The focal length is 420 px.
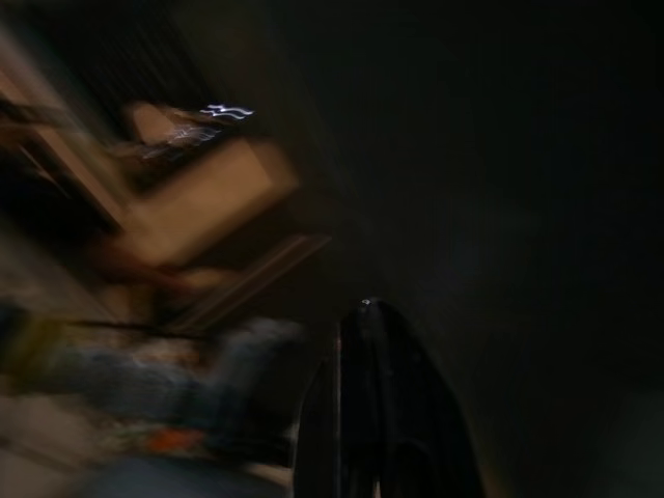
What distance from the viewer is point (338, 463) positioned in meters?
0.07

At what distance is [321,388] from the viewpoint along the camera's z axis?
0.258 feet

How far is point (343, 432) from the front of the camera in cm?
7.0

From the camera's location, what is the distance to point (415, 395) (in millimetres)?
75

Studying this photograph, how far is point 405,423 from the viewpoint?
71mm

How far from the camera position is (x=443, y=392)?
79mm

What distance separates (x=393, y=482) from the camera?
6.5 centimetres

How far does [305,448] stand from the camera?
0.07 m
